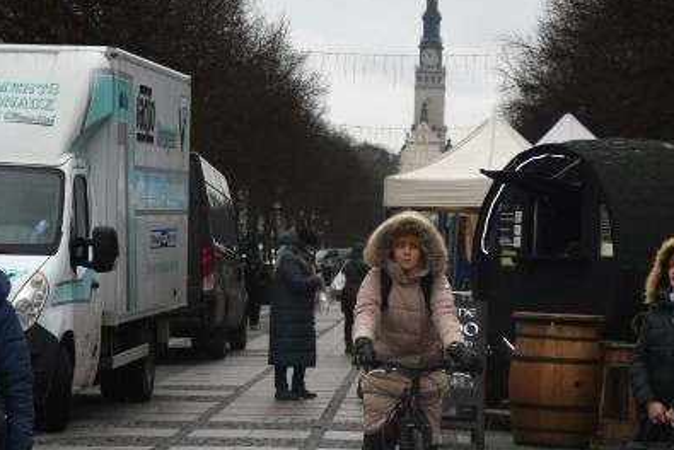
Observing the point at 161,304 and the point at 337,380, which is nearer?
the point at 161,304

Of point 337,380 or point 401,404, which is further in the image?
point 337,380

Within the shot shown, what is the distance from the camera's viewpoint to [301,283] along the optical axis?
2212 cm

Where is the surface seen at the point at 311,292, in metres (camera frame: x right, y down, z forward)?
(-0.26, 0.68, 22.13)

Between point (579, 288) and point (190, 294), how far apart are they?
10493mm

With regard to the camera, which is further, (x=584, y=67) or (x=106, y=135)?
(x=584, y=67)

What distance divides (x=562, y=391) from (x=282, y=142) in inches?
1978

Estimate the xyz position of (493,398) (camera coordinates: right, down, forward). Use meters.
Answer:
(1.46, 1.61, 20.23)

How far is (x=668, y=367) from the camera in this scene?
10.4 meters

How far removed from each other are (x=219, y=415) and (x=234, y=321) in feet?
45.5

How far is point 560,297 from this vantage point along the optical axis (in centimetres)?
2001

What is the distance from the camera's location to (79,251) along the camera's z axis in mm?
18198

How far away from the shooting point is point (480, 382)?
17.4 m

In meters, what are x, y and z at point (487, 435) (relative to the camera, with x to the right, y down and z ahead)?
(1.32, 1.85, 19.09)

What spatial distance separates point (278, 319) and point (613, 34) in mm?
10037

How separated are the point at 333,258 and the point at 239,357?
4056 cm

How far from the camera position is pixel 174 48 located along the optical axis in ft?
125

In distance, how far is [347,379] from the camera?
27418mm

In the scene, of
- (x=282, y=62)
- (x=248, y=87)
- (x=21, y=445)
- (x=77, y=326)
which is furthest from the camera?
(x=282, y=62)

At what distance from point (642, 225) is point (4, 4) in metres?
7.51

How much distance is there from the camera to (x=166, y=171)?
22497mm

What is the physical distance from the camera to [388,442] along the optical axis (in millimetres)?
10858

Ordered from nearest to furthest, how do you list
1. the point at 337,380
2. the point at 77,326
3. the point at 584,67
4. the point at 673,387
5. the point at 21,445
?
the point at 21,445, the point at 673,387, the point at 77,326, the point at 337,380, the point at 584,67
